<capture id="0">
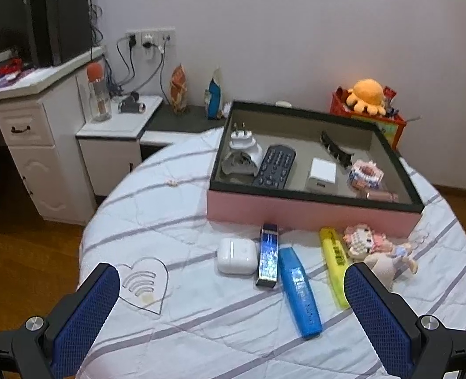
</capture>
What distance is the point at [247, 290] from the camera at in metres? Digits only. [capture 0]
0.260
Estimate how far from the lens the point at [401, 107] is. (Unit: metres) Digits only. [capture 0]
1.206
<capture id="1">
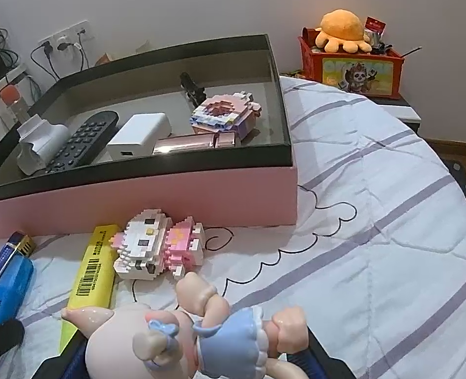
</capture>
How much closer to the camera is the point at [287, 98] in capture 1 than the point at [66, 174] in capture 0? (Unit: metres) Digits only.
0.677
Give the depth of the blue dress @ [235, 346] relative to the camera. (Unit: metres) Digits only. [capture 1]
0.082
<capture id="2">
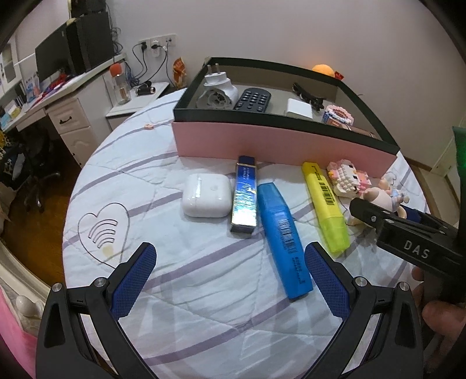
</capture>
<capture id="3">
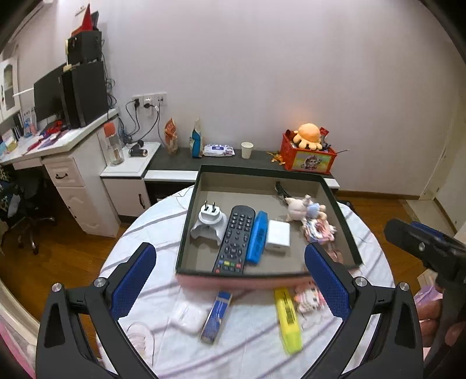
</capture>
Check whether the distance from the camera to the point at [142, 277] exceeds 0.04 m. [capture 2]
yes
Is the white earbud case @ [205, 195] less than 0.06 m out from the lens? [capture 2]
no
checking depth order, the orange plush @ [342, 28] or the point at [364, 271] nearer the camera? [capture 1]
point at [364, 271]
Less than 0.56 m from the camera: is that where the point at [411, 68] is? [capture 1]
no
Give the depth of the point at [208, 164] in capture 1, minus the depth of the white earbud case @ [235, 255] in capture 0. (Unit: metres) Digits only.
-0.111
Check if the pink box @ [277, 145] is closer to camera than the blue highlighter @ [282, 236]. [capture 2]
no
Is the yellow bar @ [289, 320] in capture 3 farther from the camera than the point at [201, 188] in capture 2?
yes
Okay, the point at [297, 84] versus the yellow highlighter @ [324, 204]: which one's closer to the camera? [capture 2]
yellow highlighter @ [324, 204]
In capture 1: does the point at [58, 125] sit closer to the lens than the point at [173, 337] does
no
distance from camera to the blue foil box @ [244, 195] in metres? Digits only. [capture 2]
0.152
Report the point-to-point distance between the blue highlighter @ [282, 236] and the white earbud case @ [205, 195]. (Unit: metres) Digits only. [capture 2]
0.070
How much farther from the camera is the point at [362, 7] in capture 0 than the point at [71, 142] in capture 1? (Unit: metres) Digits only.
0.642
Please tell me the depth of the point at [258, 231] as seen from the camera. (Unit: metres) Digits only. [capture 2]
0.147
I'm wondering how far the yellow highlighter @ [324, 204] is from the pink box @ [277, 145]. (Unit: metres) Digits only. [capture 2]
0.075
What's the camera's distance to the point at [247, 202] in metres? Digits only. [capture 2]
0.148
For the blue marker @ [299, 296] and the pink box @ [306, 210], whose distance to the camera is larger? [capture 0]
pink box
